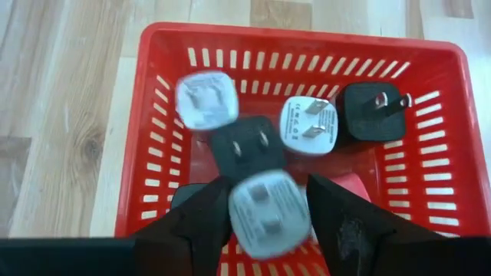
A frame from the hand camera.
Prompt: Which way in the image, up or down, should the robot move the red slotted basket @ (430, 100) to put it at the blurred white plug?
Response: down

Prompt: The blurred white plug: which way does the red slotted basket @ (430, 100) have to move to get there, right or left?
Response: left

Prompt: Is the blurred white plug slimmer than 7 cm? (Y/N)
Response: Y

